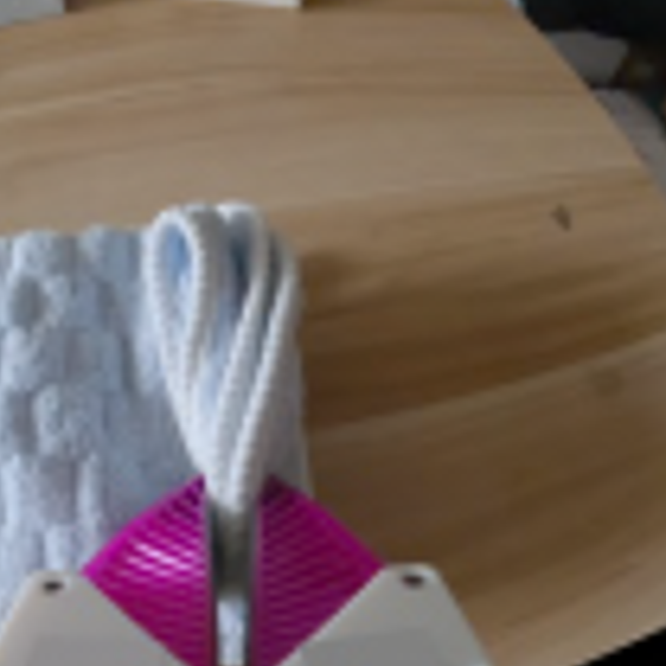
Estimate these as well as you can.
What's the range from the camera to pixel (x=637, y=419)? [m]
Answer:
I'd estimate 0.296 m.
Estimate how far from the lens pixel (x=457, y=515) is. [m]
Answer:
Its depth is about 0.262 m.
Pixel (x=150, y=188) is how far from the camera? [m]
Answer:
Depth: 0.331 m.
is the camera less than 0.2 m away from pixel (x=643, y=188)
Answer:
no
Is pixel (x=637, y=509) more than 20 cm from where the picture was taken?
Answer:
yes
